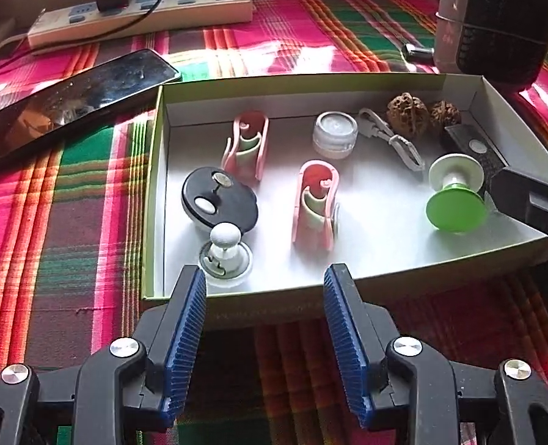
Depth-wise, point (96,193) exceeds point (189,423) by 71 mm.
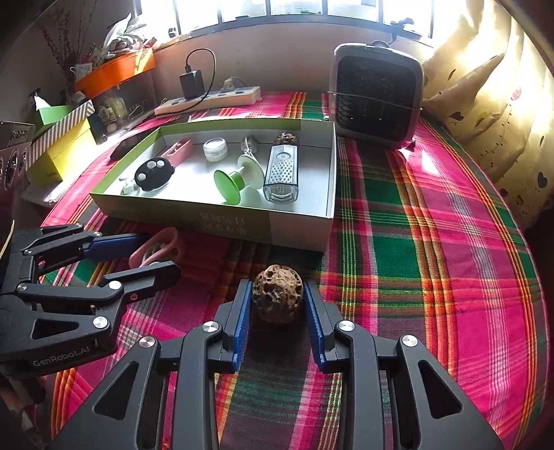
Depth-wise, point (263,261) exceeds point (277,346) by 36 mm.
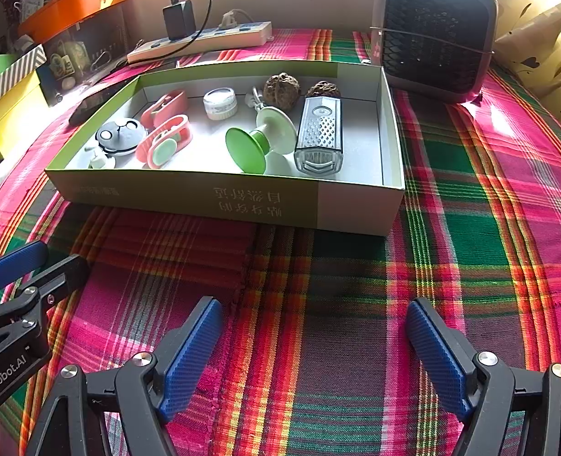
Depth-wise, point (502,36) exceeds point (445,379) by 207 mm.
